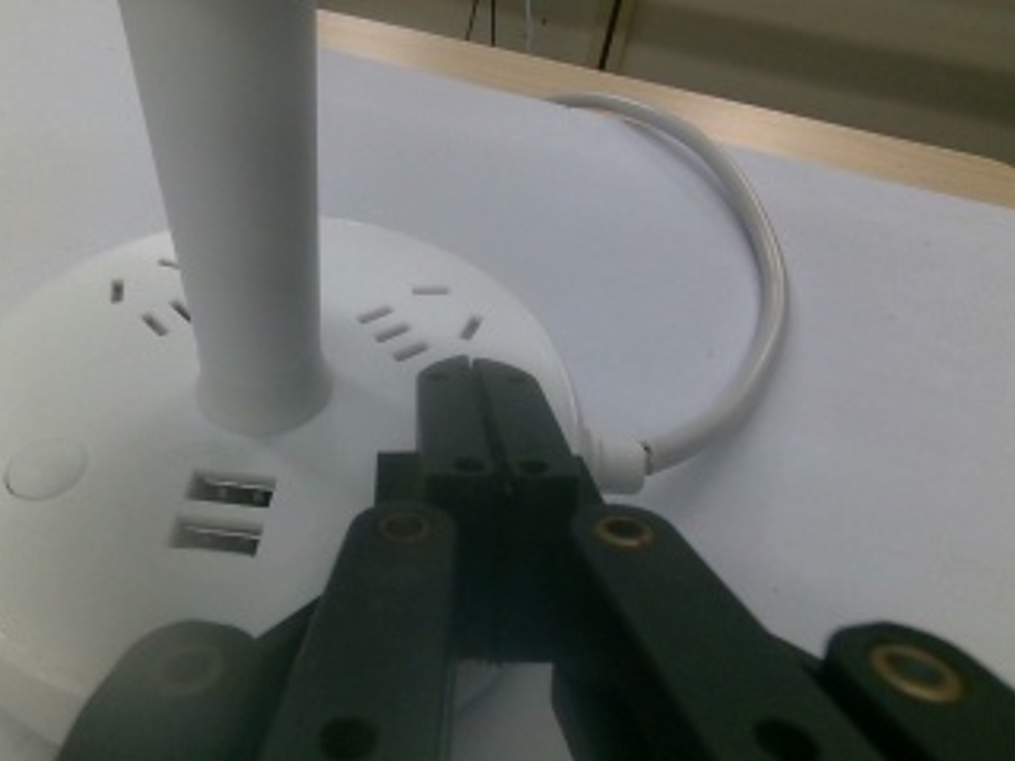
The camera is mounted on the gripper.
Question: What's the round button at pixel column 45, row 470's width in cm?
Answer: 1.2 cm

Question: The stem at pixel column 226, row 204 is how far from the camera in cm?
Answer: 9.0 cm

